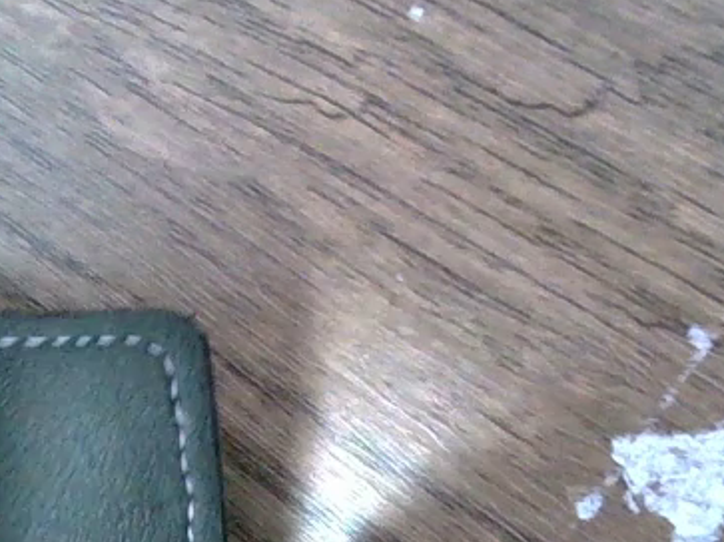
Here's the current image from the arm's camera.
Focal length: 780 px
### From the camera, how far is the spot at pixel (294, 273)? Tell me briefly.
The camera is 9.7 cm from the spot at pixel (294, 273).

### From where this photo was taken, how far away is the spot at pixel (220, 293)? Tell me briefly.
Roughly 10.0 cm from the viewpoint.

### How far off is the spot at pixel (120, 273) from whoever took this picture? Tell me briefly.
The spot at pixel (120, 273) sits about 10.5 cm away.

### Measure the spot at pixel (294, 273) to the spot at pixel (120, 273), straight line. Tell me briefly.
Somewhere around 2.5 cm.

